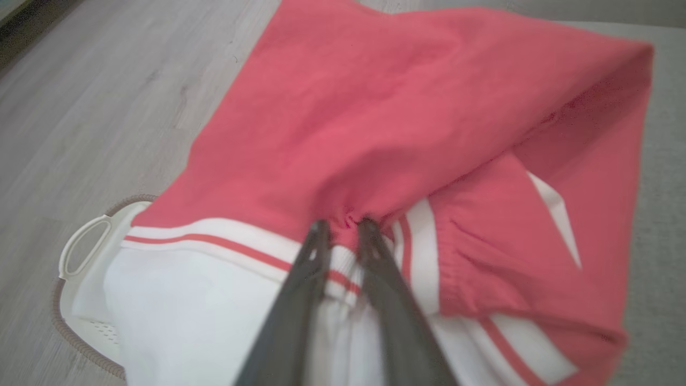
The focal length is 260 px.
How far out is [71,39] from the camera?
3.655 feet

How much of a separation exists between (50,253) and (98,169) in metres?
0.25

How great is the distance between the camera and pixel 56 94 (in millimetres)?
928

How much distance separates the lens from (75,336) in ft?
1.15

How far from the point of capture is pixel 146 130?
765mm

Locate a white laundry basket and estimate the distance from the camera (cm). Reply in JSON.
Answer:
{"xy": [80, 257], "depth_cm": 42.3}

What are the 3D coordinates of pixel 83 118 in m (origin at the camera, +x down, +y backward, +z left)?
(-0.289, -0.835, 0.868)

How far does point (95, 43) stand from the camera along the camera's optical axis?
1.06 meters

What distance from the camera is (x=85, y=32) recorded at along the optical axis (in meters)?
1.12

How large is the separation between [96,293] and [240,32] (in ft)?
3.08

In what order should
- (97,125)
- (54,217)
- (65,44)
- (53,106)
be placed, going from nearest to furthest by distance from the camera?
1. (54,217)
2. (97,125)
3. (53,106)
4. (65,44)

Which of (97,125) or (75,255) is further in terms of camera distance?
(97,125)

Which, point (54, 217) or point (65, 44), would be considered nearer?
point (54, 217)

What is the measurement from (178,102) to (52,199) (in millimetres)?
446

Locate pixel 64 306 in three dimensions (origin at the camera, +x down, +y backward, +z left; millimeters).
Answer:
(157, -379, 429)

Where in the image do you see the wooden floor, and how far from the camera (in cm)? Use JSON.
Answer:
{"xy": [80, 107], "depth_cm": 86.7}

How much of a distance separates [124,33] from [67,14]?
2.007ft

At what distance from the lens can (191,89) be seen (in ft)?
2.70

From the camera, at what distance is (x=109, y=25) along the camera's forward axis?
1.12m
